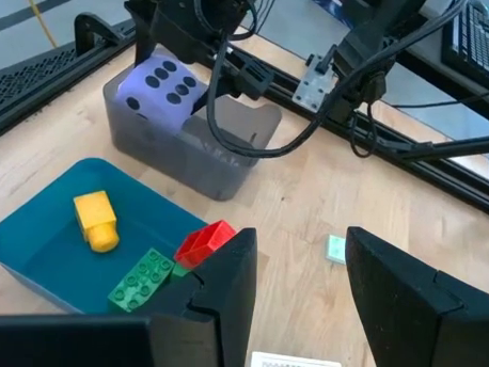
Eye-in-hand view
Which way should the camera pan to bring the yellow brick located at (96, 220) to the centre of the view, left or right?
left
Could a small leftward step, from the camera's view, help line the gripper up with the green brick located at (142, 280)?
yes
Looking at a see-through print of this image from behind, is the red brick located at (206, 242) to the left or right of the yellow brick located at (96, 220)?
left
